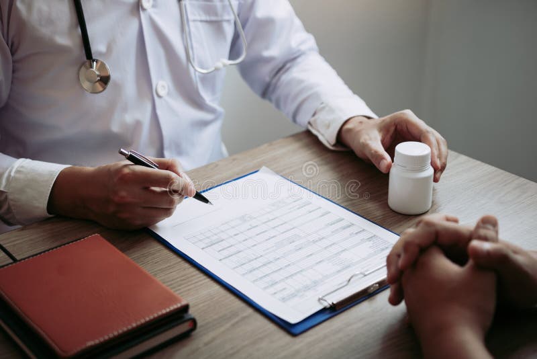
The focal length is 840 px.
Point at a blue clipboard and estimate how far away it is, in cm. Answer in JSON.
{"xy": [258, 307], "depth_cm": 88.3}
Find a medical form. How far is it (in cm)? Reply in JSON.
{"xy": [279, 244], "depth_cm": 97.3}
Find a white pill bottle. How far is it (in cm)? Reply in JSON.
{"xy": [411, 179], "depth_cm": 100.5}
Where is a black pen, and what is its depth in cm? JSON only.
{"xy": [152, 165], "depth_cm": 103.0}
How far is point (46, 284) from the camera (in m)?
0.884
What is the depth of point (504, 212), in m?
1.022
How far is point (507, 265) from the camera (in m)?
0.825
